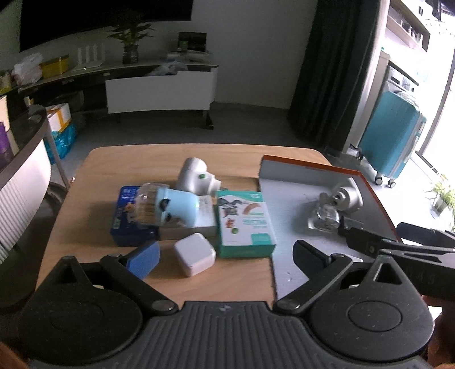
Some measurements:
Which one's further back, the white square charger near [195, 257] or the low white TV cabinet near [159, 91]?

the low white TV cabinet

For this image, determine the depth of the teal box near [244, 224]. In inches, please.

about 10.3 in

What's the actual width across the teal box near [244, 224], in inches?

about 2.7 in

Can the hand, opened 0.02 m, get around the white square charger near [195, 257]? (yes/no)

no

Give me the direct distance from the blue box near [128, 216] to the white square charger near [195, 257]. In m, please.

about 0.099 m

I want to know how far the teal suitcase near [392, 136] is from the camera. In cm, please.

about 98.9 cm

